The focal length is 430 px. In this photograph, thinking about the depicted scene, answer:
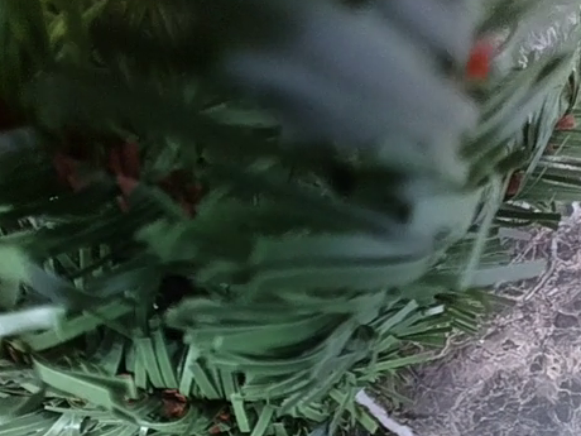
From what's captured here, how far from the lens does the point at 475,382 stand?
0.140m

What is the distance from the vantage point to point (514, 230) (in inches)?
5.61

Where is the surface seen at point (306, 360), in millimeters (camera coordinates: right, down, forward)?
(3, 25, 73)

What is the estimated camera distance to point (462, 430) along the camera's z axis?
14.0 centimetres

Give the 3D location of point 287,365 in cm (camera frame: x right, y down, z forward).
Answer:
(0.0, 2.5, 7.2)

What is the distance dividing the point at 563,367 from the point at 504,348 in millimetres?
32

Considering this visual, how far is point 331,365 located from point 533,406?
4.65 inches

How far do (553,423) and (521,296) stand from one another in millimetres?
59

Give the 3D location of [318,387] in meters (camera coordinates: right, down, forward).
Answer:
(0.006, 0.032, 0.078)

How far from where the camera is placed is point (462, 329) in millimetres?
141

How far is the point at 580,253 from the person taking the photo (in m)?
0.143

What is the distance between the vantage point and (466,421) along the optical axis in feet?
0.458

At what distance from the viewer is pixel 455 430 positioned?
140 millimetres

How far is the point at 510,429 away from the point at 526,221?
0.080m

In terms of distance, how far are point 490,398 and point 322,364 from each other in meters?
0.103

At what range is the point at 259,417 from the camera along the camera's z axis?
78 millimetres

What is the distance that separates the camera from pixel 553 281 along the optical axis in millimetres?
142
